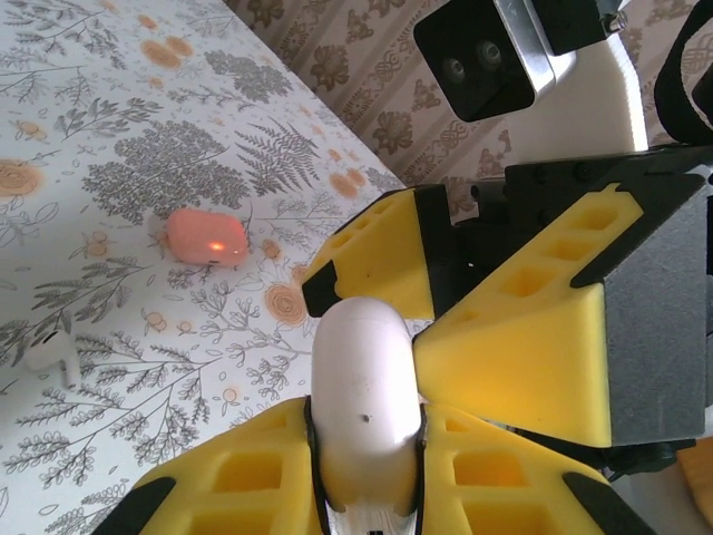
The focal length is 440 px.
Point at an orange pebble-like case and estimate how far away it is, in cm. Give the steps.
Position in the image: (202, 236)
Opposite edges: (169, 234), (247, 239)
Size in the image = sqrt((247 - 169)^2 + (239 - 234)^2) = 78 px
Physical size: about 5.8 cm
Depth = focal length * physical size / size in the image = 440 * 5.8 / 78 = 32.7 cm
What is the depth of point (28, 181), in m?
0.280
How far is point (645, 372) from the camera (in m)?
0.087
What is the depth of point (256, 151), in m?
0.460
